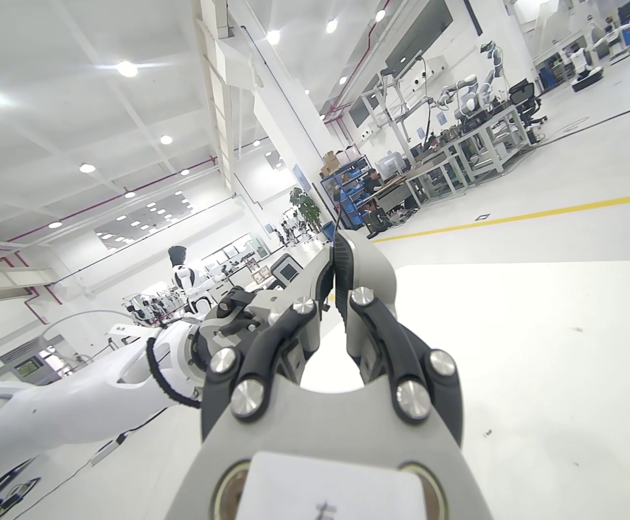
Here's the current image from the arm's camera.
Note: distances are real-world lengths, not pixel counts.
Going straight from pixel 159,146 to pixel 409,225 covers 6.46 metres.
Between pixel 159,146 and pixel 495,62, the more distant from the lens is pixel 159,146.
Pixel 550,399 sits 0.27 metres from the camera.
Between pixel 387,405 and pixel 409,225, the one that lies farther from the camera is pixel 409,225.
